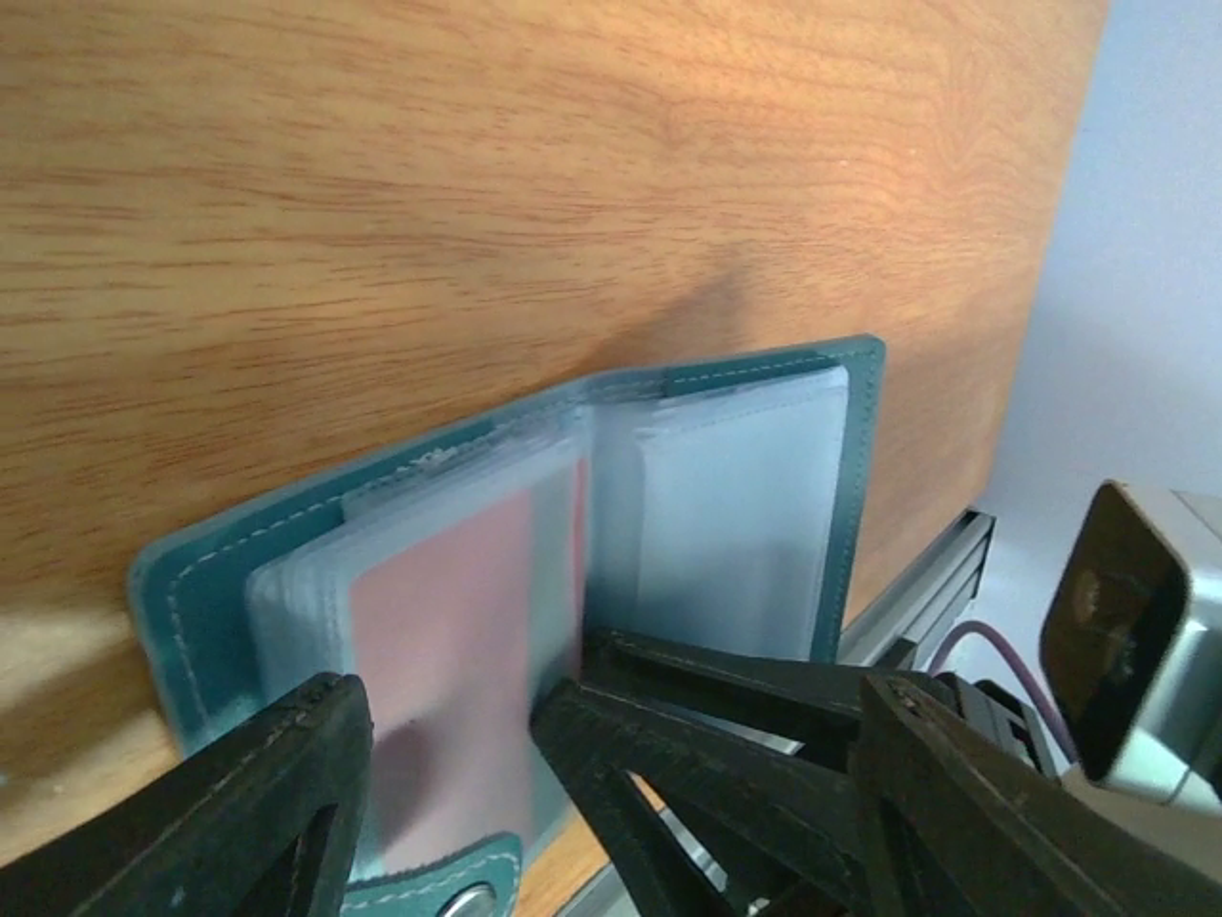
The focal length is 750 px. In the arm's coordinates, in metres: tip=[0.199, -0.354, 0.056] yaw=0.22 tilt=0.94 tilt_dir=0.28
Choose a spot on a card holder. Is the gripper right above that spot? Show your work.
Card holder: pixel (669, 501)
Where the gripper would land: (449, 630)
Error right in the image ≈ 0.054 m
Error up in the image ≈ 0.001 m
Image right, in the arm's axes = (cos(yaw), sin(yaw)) = (cos(0.22), sin(0.22)) = (0.976, 0.218)
Image up, in the arm's axes = (-sin(yaw), cos(yaw)) = (-0.218, 0.976)
Move = error right * image right + error up * image up = 0.054 * (0.976, 0.218) + 0.001 * (-0.218, 0.976) = (0.052, 0.013) m
Goal = tip + move = (0.199, -0.354) + (0.052, 0.013) = (0.251, -0.341) m
Distance to move = sqrt(0.052^2 + 0.013^2) = 0.054 m
Lined up (within 0.02 m)? 0.054 >= 0.02, so no
